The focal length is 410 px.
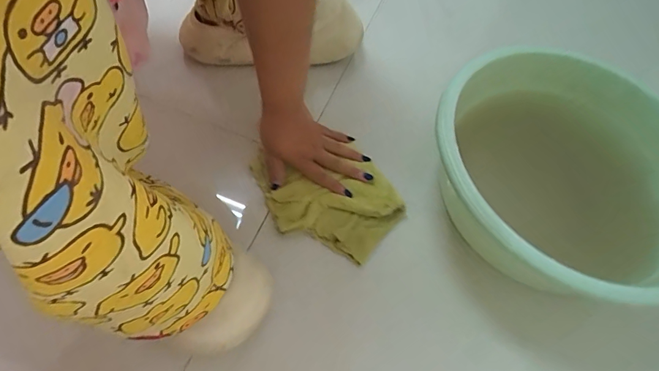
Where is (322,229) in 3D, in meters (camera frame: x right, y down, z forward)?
(-0.008, 0.052, 0.493)

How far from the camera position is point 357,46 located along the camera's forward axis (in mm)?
641

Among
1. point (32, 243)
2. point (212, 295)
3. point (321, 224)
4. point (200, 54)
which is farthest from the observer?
point (200, 54)

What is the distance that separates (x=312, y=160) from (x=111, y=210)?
0.336 metres

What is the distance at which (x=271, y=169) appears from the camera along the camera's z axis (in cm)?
51.9

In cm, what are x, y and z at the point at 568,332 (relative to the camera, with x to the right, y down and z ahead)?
(27.9, 17.2, 48.2)

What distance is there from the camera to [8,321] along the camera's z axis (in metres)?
0.385

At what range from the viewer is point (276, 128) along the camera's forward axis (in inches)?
19.20

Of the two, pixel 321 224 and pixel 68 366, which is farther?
pixel 321 224

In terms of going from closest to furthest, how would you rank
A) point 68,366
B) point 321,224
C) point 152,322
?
point 152,322 → point 68,366 → point 321,224

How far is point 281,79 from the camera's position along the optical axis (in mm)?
455

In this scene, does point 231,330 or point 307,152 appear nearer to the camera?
point 231,330

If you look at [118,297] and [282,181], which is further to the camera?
[282,181]

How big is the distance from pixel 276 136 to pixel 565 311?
388mm

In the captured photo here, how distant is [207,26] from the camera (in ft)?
1.922

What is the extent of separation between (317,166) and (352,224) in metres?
0.084

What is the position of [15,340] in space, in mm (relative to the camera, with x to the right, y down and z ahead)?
(-292, 144, 383)

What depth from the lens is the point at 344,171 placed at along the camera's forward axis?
0.533 m

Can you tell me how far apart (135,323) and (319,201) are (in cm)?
25.9

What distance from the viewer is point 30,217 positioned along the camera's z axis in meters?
0.153

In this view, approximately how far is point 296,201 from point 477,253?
0.761 feet

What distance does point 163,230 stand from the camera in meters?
0.242

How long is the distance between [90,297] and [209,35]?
1.495 ft
